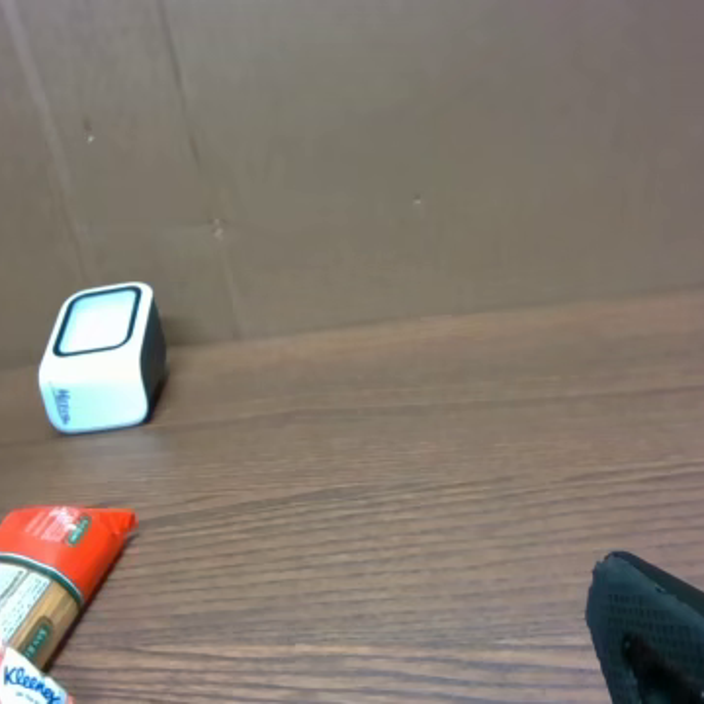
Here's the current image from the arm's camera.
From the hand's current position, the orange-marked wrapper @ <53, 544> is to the left.
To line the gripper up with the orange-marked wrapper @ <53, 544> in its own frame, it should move 13 centimetres left and 18 centimetres down.
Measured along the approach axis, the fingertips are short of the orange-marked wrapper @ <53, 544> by 21 centimetres.
